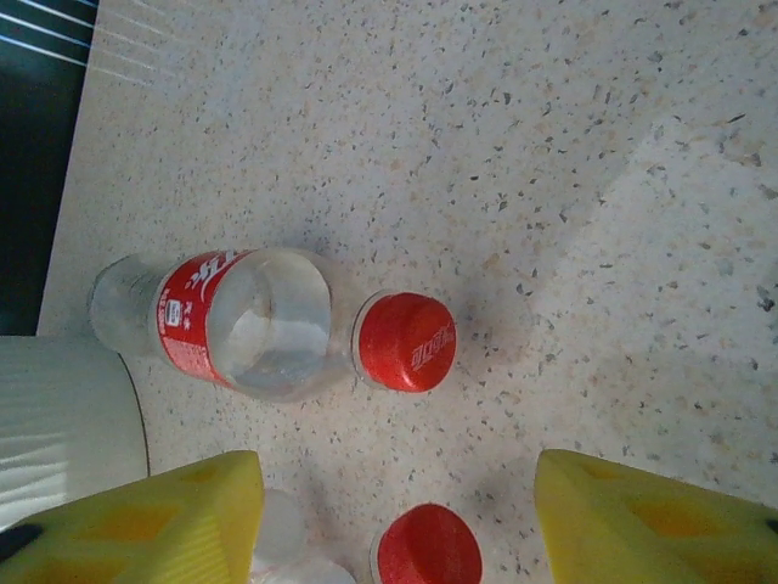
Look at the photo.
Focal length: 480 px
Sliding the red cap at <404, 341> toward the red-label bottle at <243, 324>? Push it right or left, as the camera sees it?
left
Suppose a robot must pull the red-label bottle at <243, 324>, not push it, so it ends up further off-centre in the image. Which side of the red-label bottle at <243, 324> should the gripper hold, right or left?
left
